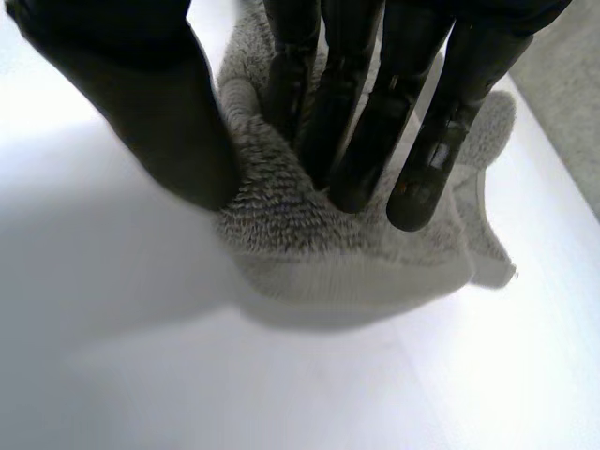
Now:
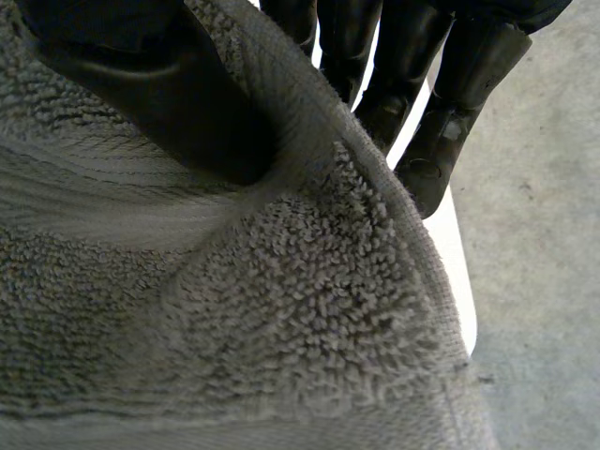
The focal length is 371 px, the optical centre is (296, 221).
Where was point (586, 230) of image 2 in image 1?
out of view
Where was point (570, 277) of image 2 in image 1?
out of view
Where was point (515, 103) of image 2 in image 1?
out of view
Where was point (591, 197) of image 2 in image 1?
out of view
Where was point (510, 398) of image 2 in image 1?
out of view
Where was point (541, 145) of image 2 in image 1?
out of view
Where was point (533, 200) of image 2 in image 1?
out of view
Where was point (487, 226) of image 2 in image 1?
out of view
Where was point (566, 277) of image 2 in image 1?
out of view
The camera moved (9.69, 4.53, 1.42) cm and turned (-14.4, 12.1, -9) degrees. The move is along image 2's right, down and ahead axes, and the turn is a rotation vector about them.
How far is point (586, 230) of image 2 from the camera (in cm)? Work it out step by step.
In image 1: out of view, so can't triangulate
Depth by eye: about 51.1 cm
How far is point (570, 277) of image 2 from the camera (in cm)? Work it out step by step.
In image 1: out of view, so can't triangulate
Depth by eye: about 53.4 cm
